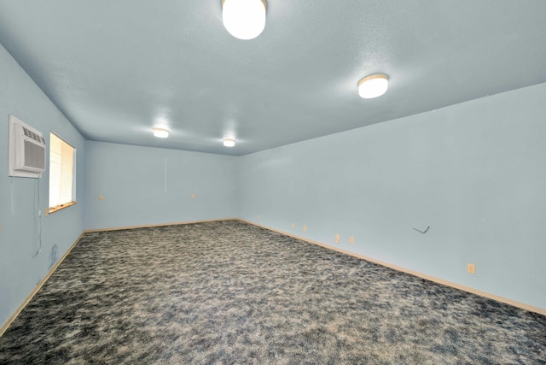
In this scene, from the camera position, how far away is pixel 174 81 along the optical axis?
2162 millimetres

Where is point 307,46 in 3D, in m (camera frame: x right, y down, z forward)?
(0.26, -1.02, 1.60)

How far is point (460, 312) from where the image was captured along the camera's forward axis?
2217 mm

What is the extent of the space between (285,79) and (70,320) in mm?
3093

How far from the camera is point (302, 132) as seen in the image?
14.0 feet

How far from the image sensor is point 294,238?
517cm

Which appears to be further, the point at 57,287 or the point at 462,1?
the point at 57,287

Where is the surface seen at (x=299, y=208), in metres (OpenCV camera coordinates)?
(0.64, 0.63, 5.23)

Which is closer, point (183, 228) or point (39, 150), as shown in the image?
point (39, 150)

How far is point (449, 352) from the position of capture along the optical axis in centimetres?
168

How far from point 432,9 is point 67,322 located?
12.3ft

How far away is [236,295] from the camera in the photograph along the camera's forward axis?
2504 mm

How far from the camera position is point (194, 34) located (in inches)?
57.9

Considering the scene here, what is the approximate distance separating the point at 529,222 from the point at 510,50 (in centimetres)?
185

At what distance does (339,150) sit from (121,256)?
4.50 metres

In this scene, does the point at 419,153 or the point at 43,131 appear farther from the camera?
the point at 419,153

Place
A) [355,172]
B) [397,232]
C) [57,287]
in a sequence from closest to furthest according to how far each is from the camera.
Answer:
[57,287], [397,232], [355,172]

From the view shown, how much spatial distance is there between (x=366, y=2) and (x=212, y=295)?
2957 millimetres

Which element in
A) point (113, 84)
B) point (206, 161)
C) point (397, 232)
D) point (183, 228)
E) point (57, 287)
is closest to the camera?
point (113, 84)

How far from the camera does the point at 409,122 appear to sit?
3264mm

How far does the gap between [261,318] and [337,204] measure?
9.15ft

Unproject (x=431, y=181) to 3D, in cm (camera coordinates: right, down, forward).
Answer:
(224, -1, 301)

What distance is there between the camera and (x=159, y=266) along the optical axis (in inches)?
131
